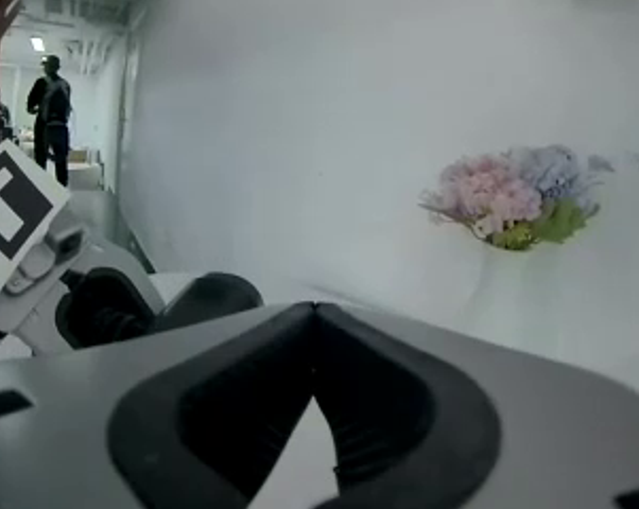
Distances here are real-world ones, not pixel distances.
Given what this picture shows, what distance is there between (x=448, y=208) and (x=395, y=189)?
208 mm

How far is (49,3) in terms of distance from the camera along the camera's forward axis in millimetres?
2816

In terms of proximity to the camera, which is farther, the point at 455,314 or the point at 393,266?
the point at 393,266

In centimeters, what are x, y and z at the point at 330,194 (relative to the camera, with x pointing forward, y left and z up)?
(67.7, -2.3, 12.7)

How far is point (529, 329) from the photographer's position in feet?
1.383

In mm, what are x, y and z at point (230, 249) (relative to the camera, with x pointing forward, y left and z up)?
(1071, 296, 10)

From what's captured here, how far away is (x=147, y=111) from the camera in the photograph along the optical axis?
2019mm

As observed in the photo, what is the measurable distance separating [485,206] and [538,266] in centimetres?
18.7

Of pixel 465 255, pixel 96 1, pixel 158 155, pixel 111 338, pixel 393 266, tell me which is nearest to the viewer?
pixel 111 338

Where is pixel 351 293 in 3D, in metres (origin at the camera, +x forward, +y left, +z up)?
(0.673, -0.064, -0.081)

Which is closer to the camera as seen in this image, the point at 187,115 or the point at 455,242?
the point at 455,242

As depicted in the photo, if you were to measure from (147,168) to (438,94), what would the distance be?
2095 millimetres

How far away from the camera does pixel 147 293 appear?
266 millimetres

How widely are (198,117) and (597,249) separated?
4.521 ft

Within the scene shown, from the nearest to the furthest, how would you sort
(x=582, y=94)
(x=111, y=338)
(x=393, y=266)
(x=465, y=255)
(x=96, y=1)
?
(x=111, y=338) → (x=582, y=94) → (x=465, y=255) → (x=393, y=266) → (x=96, y=1)

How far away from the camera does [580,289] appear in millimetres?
363

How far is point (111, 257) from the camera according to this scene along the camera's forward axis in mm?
249

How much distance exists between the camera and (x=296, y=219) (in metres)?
0.778

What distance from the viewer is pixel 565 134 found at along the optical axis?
332 millimetres

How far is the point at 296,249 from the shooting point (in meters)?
0.795

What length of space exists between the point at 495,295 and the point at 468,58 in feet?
1.190

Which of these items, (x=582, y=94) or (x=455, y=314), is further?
(x=455, y=314)

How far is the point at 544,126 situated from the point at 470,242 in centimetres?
20.0
